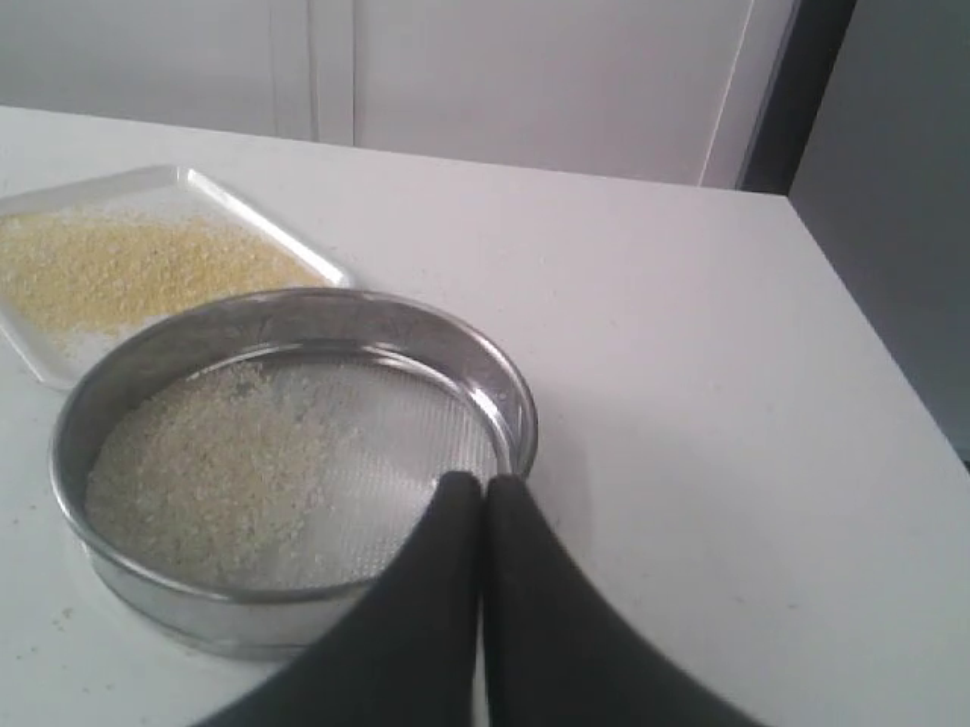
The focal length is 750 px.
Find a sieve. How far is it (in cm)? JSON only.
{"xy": [419, 400], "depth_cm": 42.7}
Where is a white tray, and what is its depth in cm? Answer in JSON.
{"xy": [162, 193], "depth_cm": 59.5}
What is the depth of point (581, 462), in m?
0.400
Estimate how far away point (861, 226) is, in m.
0.736
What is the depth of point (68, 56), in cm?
97.2
